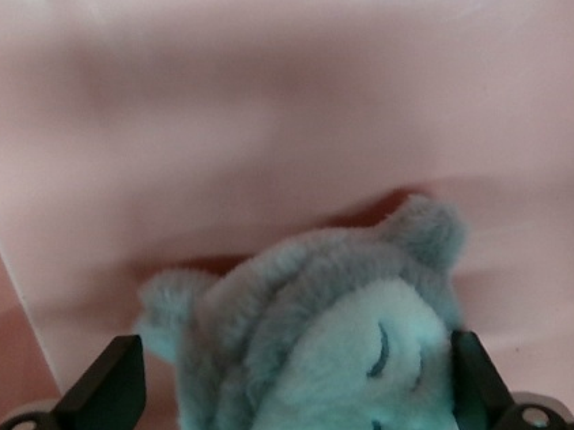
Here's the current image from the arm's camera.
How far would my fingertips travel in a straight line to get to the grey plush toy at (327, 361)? 3.0 centimeters.
